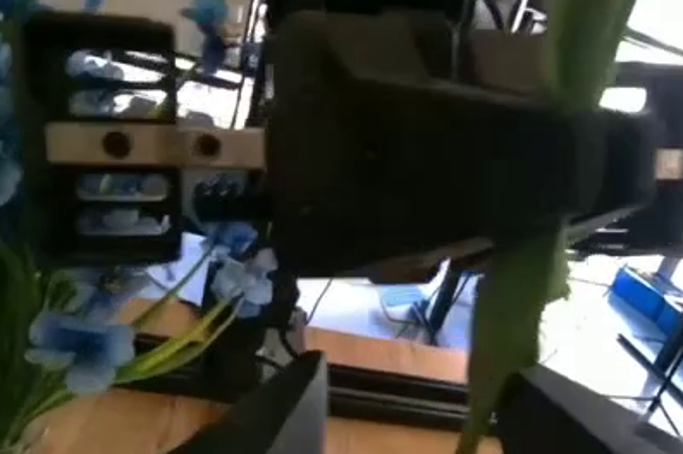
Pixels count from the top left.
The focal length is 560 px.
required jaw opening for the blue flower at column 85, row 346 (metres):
0.032
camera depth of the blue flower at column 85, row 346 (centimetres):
20.4
